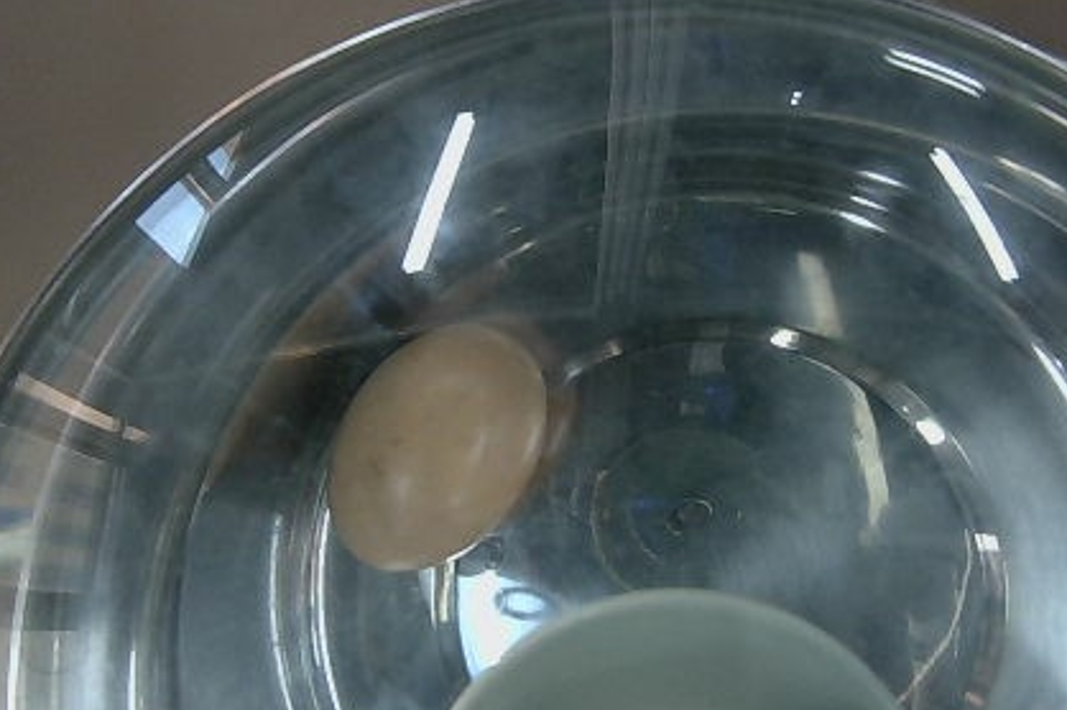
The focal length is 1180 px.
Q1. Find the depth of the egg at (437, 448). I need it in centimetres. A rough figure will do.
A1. 26

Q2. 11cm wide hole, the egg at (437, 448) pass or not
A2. yes

